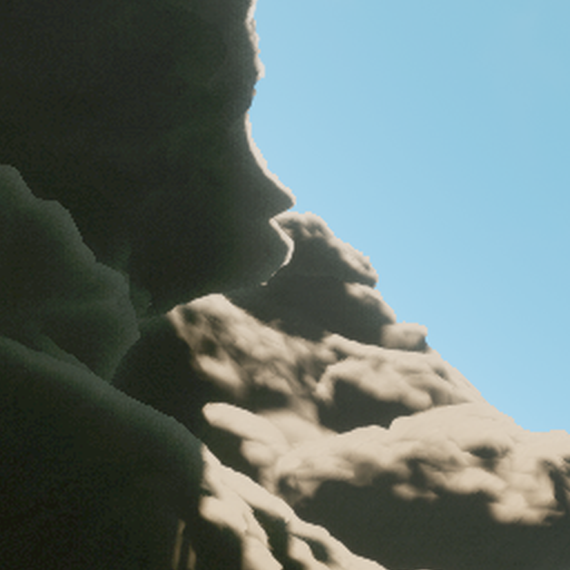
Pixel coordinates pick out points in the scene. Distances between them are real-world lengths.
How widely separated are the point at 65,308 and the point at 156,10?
18513mm

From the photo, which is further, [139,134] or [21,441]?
[139,134]

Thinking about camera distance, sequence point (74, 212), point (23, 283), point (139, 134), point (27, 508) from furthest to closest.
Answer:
point (139, 134) → point (74, 212) → point (23, 283) → point (27, 508)

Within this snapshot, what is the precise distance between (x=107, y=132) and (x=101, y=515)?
27.9 meters

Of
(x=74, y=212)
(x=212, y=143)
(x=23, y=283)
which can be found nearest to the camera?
(x=23, y=283)

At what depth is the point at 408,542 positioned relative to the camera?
75111 mm

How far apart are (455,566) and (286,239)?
40636 mm

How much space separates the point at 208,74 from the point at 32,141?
1193cm

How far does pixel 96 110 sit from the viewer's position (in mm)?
43445

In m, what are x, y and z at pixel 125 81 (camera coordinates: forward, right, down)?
(43.52, -9.05, -11.04)

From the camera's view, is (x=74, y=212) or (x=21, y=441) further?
(x=74, y=212)

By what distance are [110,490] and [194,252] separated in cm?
3419

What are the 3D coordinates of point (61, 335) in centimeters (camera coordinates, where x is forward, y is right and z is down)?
(3586, -1120, 275)

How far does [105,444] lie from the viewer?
81.1ft

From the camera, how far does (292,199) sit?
2325 inches

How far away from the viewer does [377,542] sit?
75251mm

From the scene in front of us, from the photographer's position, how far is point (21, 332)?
29322 mm

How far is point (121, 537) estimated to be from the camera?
2255cm

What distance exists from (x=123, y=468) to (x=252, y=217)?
35.0 meters

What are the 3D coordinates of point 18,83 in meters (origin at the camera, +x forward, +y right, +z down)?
(39.87, -13.86, -10.00)

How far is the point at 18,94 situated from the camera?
39.7 m

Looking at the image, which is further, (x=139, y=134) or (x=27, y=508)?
(x=139, y=134)

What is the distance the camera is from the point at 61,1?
129ft
